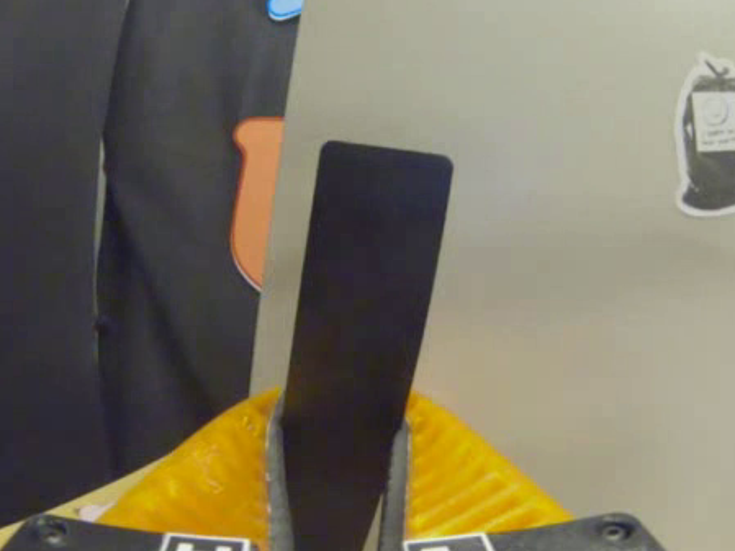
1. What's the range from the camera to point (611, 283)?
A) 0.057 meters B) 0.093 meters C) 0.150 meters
C
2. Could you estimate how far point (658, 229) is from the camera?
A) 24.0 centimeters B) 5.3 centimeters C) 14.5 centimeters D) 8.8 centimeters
C
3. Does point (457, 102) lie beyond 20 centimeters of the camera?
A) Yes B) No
B
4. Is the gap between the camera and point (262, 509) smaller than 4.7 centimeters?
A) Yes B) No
B
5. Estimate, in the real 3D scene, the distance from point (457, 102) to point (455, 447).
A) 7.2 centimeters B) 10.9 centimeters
B
